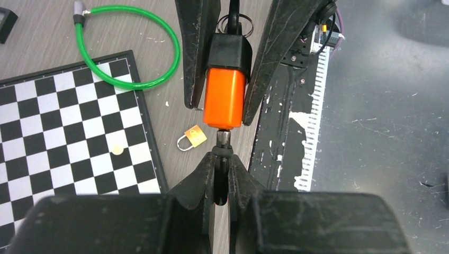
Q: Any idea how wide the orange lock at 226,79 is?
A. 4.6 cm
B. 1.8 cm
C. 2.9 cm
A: B
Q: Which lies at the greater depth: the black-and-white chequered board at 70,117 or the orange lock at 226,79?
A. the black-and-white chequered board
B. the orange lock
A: A
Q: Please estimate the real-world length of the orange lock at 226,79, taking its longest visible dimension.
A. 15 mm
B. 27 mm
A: B
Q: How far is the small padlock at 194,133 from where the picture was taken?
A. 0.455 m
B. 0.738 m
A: A
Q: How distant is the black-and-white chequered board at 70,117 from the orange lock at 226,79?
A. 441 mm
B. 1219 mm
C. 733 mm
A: A
